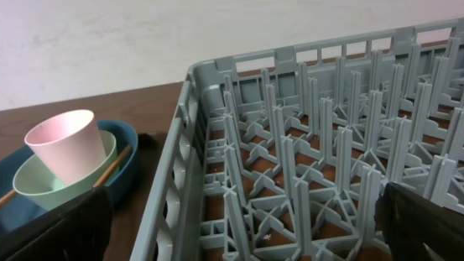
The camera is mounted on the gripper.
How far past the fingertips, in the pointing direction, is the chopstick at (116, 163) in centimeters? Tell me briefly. About 20.2 cm, forward only.
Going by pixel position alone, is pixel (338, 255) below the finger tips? Yes.
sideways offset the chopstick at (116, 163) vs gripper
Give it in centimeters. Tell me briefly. It's 15.4 cm left.
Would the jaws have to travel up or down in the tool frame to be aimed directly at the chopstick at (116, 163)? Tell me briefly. It's down in the gripper's frame.
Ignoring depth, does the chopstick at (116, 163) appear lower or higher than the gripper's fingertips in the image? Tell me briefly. The chopstick at (116, 163) is higher in the image.
